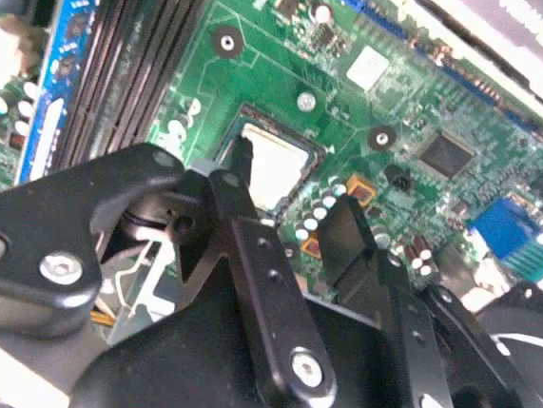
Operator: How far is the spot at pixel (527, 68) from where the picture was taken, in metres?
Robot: about 0.079 metres
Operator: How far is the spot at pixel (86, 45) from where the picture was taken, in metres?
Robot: about 0.137 metres
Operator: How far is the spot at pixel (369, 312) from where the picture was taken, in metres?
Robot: about 0.106 metres
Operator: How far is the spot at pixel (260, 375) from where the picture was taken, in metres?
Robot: about 0.063 metres
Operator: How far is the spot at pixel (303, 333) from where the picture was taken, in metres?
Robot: about 0.070 metres
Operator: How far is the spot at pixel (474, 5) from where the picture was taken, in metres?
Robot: about 0.073 metres
